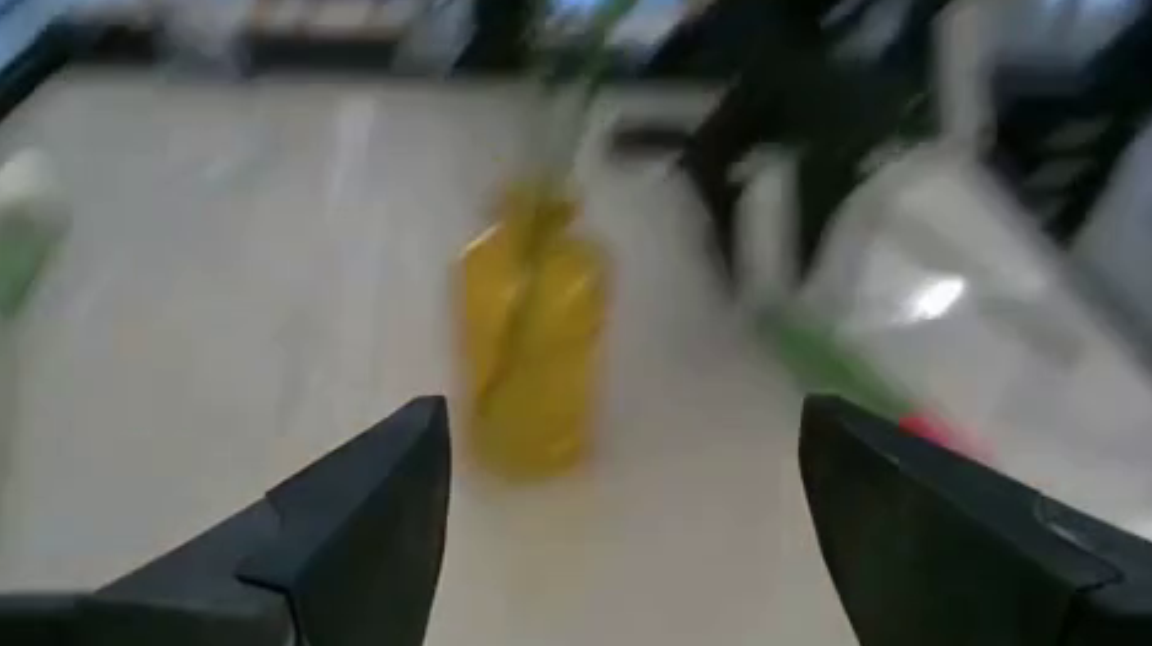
Quick one: is the yellow vase under 3.7 centimetres wide?

nope

